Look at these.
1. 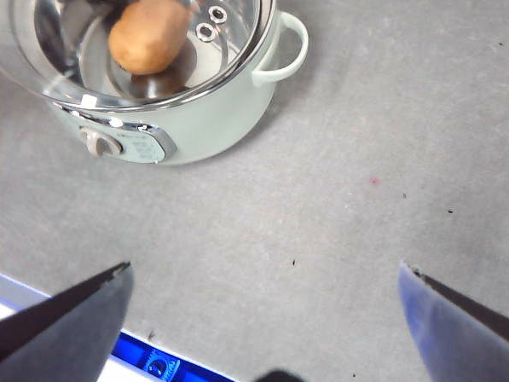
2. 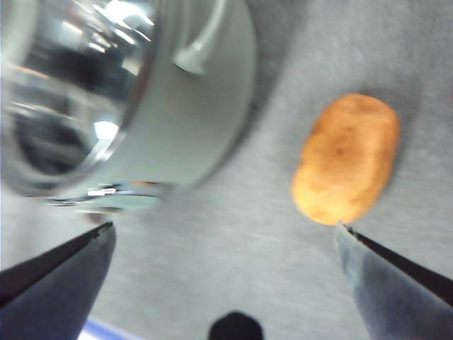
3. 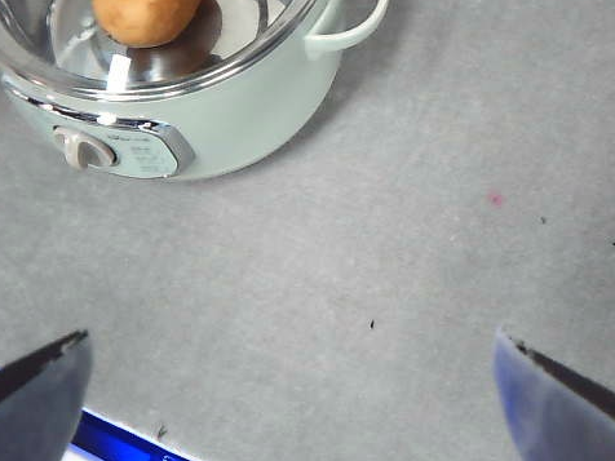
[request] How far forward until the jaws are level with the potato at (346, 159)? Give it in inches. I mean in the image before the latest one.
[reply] ~3.1 inches
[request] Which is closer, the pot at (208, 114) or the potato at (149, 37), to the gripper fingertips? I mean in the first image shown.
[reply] The pot
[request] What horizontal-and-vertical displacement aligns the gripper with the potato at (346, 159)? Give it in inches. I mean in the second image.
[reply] 2.9 inches right / 0.2 inches up
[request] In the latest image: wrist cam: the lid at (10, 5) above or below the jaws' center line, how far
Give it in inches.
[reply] 2.9 inches up
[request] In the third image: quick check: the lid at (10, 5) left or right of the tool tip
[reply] Left
